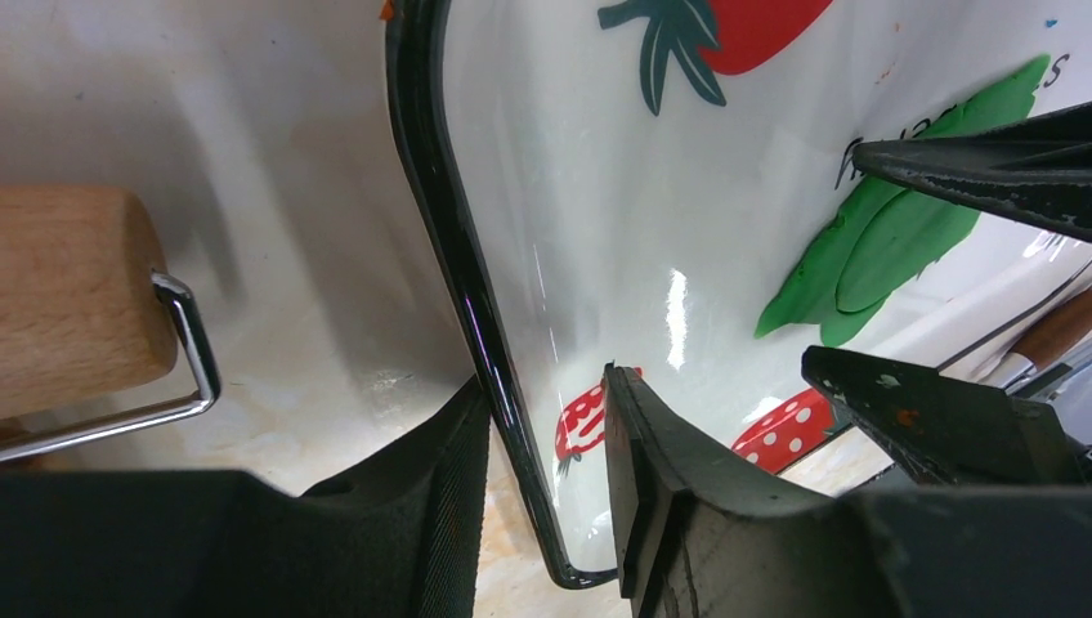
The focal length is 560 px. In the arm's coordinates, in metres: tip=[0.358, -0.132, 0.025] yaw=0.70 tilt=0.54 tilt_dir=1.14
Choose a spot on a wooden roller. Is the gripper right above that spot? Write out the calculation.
Wooden roller: pixel (89, 344)
Going straight down, the gripper lands at: (540, 361)
Gap right in the picture ≈ -0.077 m
Gap up in the picture ≈ 0.061 m
Picture right, in the arm's axes = (cos(yaw), sin(yaw)) = (cos(0.70), sin(0.70)) = (0.765, 0.644)
Picture up, in the arm's axes = (-sin(yaw), cos(yaw)) = (-0.644, 0.765)
Move = gap right × picture right + gap up × picture up = -0.077 × (0.765, 0.644) + 0.061 × (-0.644, 0.765) = (-0.098, -0.003) m
Goal = tip + move = (0.358, -0.132) + (-0.098, -0.003) = (0.260, -0.135) m
Distance to move = √((-0.098)² + (-0.003)²) = 0.098 m
Lined up (within 0.02 m)? 0.098 ≥ 0.02, so no
